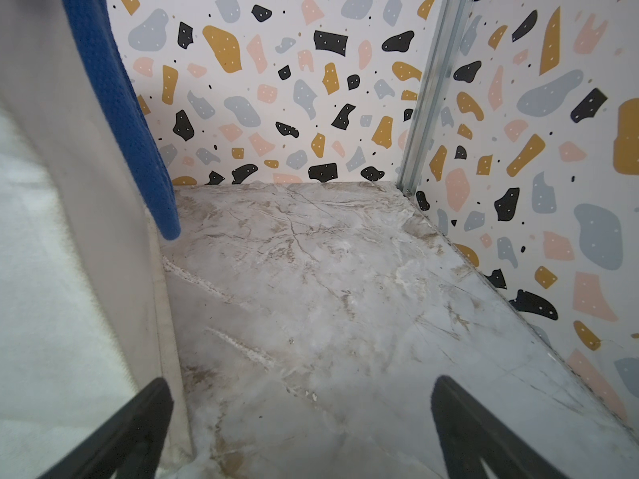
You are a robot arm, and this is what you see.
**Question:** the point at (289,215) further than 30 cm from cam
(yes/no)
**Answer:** yes

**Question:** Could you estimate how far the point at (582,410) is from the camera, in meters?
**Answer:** approximately 0.211 m

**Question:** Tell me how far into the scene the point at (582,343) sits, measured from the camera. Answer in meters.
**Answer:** approximately 0.286 m

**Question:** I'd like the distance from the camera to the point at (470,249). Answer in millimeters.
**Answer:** approximately 422 mm

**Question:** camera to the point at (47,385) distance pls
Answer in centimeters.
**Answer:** approximately 10.0 cm

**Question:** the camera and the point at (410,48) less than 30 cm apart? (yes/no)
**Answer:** no

